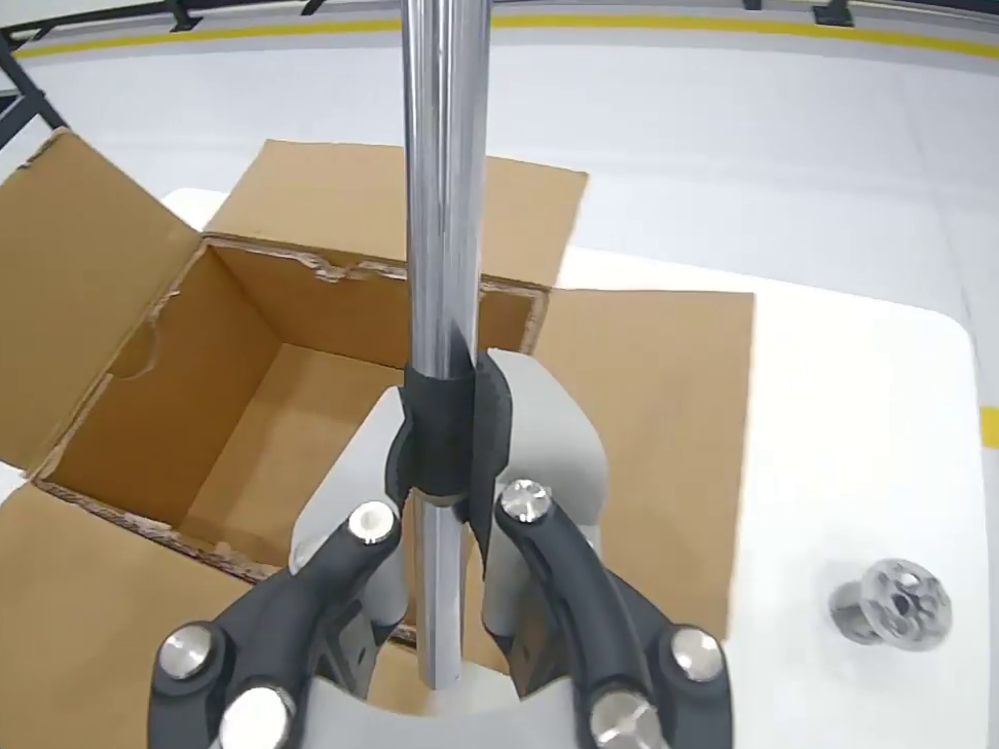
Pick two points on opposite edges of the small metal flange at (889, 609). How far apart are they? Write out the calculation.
Physical size ≈ 5.5 cm
Opposite edges: (885, 645), (897, 559)
Apparent size = sqrt((897 - 885)^2 + (645 - 559)^2) = 87 px
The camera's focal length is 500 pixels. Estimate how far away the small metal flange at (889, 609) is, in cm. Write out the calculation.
Distance = focal length * physical size / apparent size = 500 * 5.5 / 87 = 31.6 cm
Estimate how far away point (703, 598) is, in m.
0.226
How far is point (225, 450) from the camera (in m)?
0.496
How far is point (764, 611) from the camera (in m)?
0.369
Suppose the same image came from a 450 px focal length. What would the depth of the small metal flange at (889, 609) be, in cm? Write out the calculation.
Distance = focal length * physical size / apparent size = 450 * 5.5 / 87 = 28.4 cm
